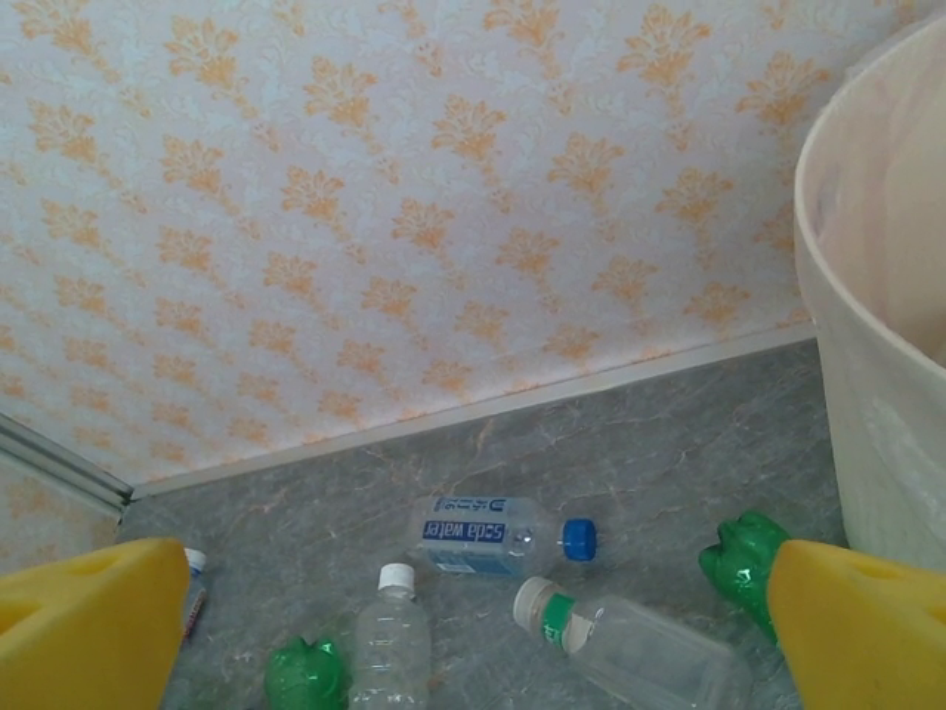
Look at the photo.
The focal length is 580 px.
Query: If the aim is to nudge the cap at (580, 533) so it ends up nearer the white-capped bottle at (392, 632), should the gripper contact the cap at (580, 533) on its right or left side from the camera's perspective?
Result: Right
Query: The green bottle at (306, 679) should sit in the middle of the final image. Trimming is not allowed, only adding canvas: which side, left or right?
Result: Left
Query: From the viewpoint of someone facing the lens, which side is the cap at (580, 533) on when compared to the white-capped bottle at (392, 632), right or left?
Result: Left
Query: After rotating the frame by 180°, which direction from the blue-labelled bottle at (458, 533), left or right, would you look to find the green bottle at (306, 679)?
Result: Right
